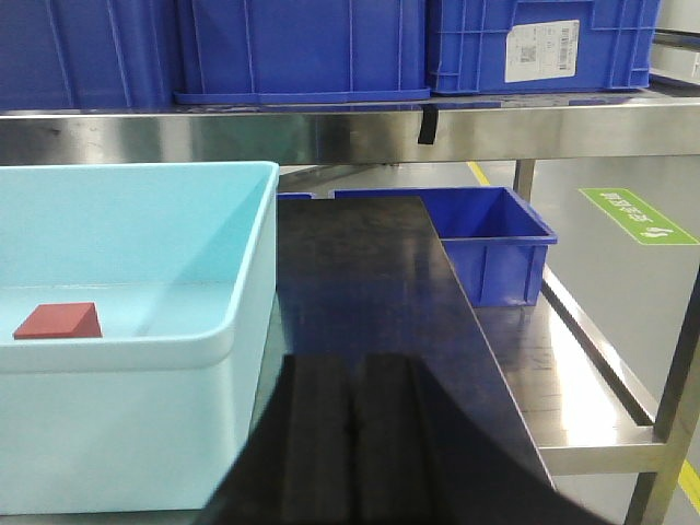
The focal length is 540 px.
- What is the depth value of the point at <666, 147> (centimetres)? A rough figure will do. Digits only.
= 59
- What is the depth value of the point at <412, 89> (centimetres)? A rough figure will do. Digits only.
= 76
- What is the depth value of the point at <551, 421> (centimetres)? A rough figure will do. Digits only.
= 85
- What is the depth value of the point at <221, 350> (centimetres)? A rough figure will do. Digits only.
= 22
- What is the depth value of the point at <101, 426> (centimetres)? A rough figure will do. Digits only.
= 23
- What is the depth value of the point at <22, 314> (centimetres)? A rough figure will do. Digits only.
= 41
